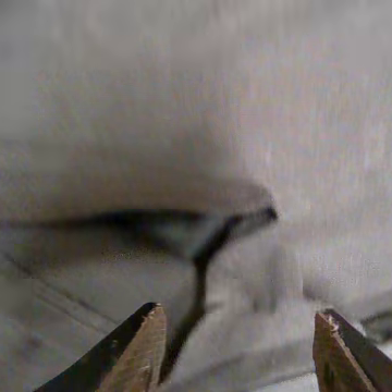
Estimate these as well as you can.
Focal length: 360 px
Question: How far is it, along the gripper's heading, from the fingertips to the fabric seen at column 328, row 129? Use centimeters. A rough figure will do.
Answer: 9 centimeters

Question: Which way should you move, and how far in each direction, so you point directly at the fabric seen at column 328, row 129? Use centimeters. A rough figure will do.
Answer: right by 4 centimeters / up by 3 centimeters

